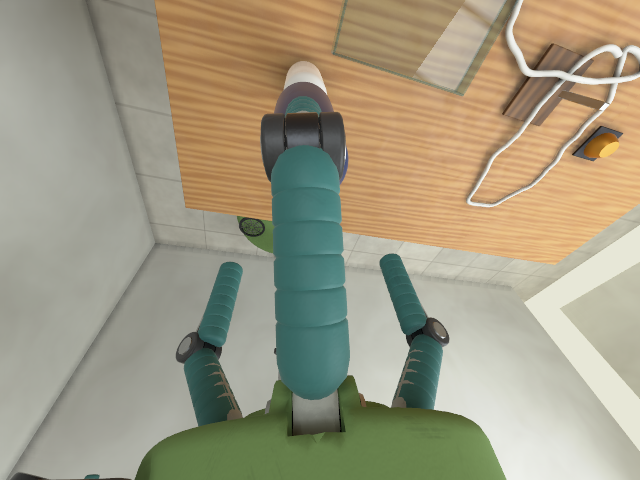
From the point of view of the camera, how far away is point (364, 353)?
4.718 feet

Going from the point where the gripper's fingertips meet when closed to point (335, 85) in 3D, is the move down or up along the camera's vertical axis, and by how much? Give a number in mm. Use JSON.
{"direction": "up", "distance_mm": 288}

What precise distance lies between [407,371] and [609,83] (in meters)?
0.74

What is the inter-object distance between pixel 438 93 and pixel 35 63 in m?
1.13

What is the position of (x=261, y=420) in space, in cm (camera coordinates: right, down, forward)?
(-0.9, 2.9, 3.8)

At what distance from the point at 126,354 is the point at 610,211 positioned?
6.433 ft

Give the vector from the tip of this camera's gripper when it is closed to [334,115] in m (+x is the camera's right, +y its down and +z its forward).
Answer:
(0.008, -0.017, -0.087)

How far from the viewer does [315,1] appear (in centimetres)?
37.5

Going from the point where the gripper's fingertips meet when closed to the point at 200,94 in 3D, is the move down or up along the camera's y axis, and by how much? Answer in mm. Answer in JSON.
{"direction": "up", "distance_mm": 269}

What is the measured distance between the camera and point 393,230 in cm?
72.2

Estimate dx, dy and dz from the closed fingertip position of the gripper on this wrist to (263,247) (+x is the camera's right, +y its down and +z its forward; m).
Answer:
(-0.327, 0.051, 1.269)

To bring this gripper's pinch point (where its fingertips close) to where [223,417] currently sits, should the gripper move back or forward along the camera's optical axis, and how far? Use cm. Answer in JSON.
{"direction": "back", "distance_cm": 5.2}

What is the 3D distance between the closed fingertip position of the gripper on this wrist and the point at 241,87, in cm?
44.4

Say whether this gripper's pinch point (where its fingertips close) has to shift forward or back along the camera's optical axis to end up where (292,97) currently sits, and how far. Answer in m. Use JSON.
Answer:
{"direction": "forward", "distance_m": 0.108}

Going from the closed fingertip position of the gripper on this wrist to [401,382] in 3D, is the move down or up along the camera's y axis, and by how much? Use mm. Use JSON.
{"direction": "down", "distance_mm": 63}

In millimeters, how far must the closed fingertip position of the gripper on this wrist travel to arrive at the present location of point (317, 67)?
430

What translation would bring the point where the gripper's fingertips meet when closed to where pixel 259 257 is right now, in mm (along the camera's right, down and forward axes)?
(-445, 137, 1639)

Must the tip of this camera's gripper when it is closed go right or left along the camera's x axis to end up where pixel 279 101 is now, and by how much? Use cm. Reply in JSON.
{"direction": "left", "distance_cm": 4.0}

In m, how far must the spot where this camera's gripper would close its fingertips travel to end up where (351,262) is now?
1.80

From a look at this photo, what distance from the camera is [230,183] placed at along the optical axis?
581 millimetres
